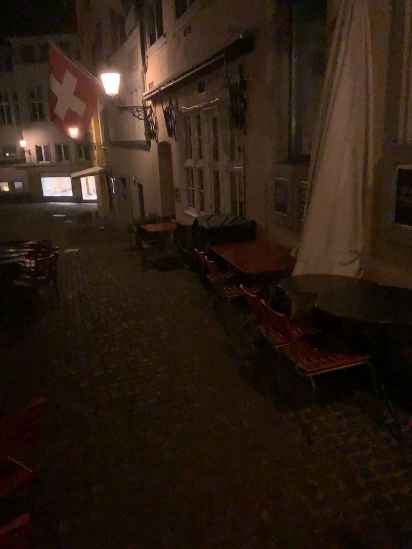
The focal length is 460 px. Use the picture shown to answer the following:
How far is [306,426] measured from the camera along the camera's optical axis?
109 inches

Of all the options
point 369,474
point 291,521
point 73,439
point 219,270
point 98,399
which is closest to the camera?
point 291,521

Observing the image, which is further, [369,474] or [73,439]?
[73,439]

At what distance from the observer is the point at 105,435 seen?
9.57ft

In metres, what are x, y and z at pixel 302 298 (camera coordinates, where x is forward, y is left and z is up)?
(3.29, -0.70, -0.21)

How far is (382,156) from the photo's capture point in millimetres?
3424

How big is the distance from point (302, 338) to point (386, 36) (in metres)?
2.19

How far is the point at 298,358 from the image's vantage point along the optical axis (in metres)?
2.75

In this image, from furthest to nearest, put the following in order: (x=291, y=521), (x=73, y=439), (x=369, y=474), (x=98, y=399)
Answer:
1. (x=98, y=399)
2. (x=73, y=439)
3. (x=369, y=474)
4. (x=291, y=521)

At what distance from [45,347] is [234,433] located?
2529mm

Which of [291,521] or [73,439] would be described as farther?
[73,439]

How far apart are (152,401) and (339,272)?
182 cm

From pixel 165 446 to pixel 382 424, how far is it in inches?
51.2

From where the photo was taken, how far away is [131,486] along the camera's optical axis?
2.37 metres

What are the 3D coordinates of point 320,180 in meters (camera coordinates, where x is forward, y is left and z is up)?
(3.69, -0.93, 0.71)

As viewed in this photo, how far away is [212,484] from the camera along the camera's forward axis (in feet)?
7.60

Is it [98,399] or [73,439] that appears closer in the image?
[73,439]

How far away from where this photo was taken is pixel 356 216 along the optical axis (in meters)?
3.68

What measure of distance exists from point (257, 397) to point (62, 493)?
1437mm

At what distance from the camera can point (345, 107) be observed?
3.55m

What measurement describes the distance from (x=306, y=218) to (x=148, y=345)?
77.8 inches

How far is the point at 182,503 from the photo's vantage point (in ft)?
7.23

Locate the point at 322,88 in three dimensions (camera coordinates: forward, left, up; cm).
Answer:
(365, -93, 144)
